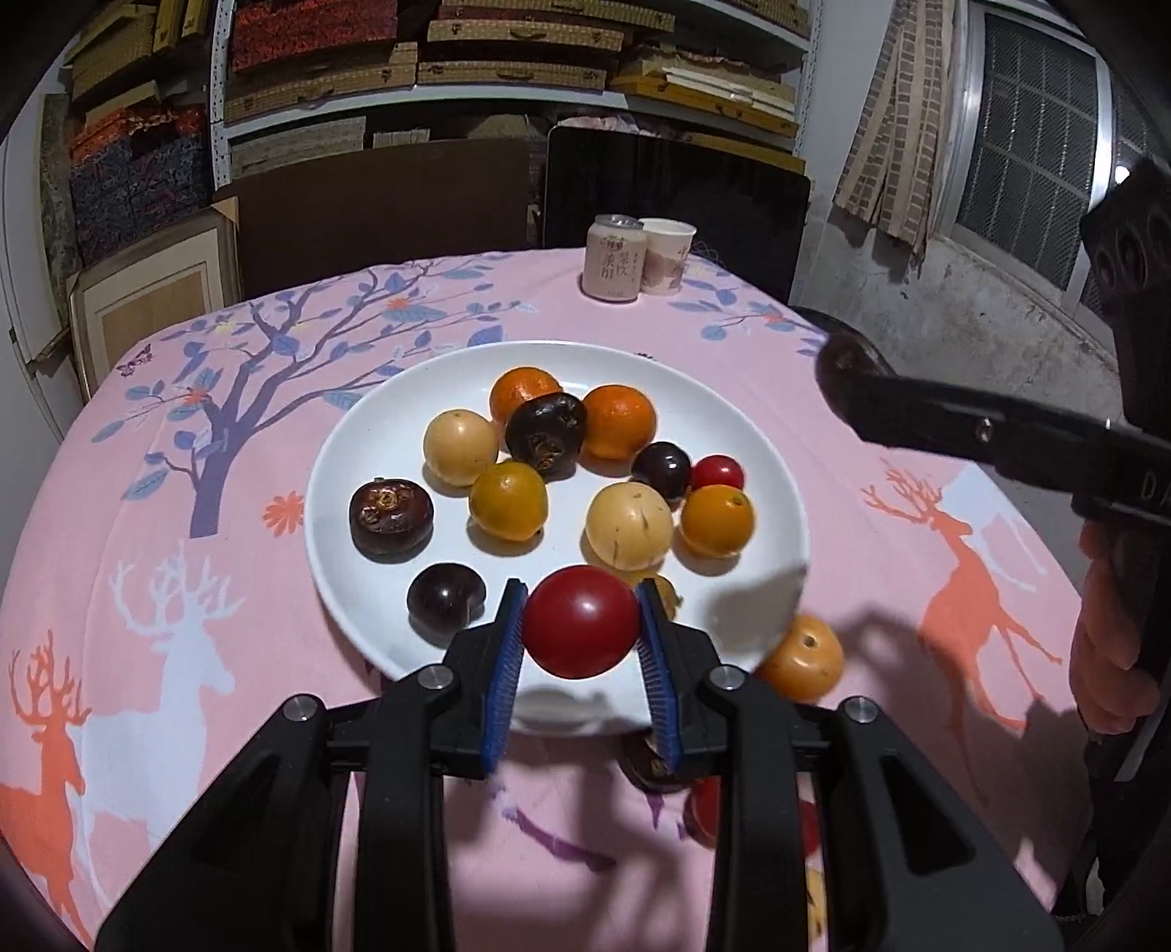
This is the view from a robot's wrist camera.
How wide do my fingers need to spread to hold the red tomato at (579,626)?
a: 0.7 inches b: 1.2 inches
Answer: b: 1.2 inches
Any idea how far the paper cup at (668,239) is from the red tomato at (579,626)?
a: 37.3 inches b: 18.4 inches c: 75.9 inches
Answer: b: 18.4 inches
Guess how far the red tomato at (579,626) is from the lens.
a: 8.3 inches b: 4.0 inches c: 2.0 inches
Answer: b: 4.0 inches
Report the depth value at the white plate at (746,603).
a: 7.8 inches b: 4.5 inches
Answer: a: 7.8 inches
